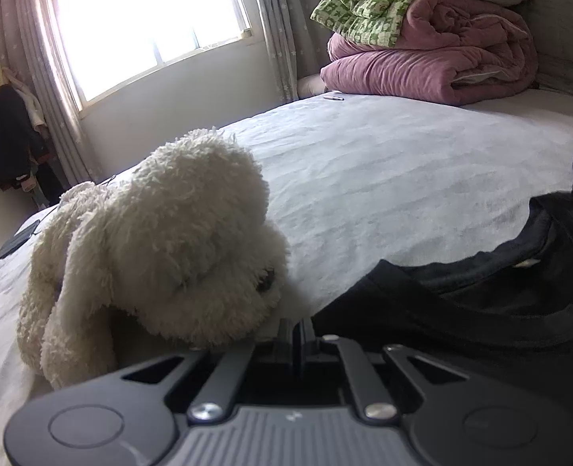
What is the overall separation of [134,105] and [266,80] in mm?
964

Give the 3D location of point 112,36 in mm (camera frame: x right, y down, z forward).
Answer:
(-1311, -1507, 1584)

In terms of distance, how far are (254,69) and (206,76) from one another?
0.340 m

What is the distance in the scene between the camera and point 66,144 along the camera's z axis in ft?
5.285

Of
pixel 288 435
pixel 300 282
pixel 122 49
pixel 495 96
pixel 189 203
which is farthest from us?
pixel 122 49

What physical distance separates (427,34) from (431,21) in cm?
4.9

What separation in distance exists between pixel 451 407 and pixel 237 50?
2253mm

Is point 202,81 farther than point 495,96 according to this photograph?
Yes

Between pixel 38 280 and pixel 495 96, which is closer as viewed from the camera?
pixel 38 280

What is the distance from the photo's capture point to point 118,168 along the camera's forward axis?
1.928m

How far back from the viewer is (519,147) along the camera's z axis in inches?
11.71

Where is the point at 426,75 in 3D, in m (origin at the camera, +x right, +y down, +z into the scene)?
(0.316, -0.369, 0.561)

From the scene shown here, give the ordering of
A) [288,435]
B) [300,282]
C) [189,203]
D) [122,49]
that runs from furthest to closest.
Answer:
[122,49] → [300,282] → [189,203] → [288,435]

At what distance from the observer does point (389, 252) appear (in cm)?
20.3

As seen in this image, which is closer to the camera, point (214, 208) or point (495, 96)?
point (214, 208)

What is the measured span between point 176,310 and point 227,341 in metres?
0.035

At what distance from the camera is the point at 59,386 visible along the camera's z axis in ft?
0.429

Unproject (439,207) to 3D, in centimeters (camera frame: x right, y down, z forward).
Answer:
(13.3, -2.4, 23.4)

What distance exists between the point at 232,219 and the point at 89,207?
0.135m

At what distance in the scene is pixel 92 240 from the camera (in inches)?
5.22

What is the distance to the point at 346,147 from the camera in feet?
1.437

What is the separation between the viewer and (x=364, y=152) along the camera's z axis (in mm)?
398

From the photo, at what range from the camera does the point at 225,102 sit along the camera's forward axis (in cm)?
194.6
